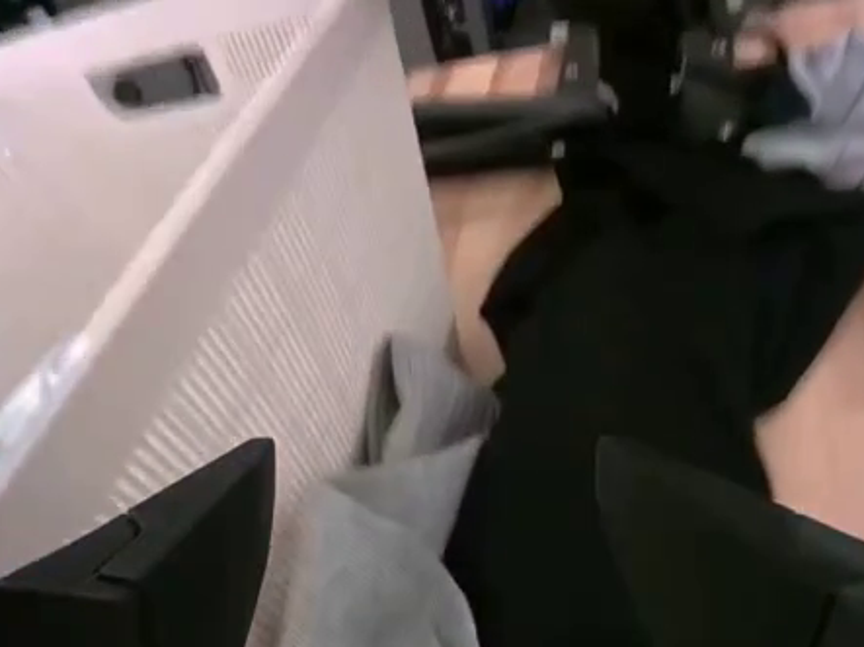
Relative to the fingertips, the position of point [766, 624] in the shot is lower.
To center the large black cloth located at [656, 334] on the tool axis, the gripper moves 0.113 m to the right and 0.033 m down.
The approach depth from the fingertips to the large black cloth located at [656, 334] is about 0.180 m.
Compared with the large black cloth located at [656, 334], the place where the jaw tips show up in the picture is lower.
